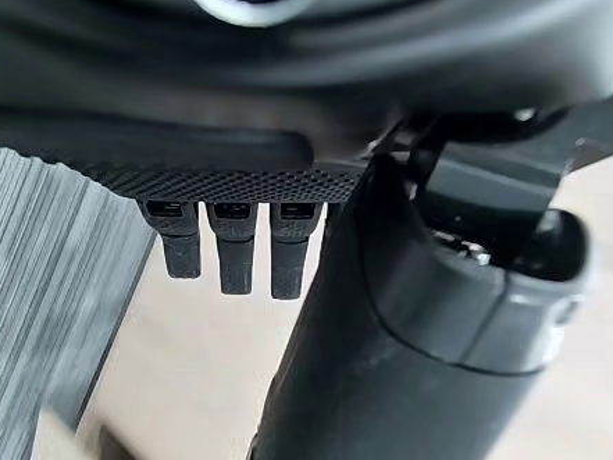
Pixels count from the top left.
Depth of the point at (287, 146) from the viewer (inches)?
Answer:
Its depth is about 2.5 inches.
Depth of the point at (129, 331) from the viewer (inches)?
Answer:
Its depth is about 27.4 inches.
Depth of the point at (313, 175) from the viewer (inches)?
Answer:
Its depth is about 3.8 inches.
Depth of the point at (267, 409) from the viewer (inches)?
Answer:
Its depth is about 3.1 inches.
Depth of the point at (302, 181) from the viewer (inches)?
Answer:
Its depth is about 3.9 inches.
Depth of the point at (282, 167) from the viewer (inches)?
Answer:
Its depth is about 2.7 inches.
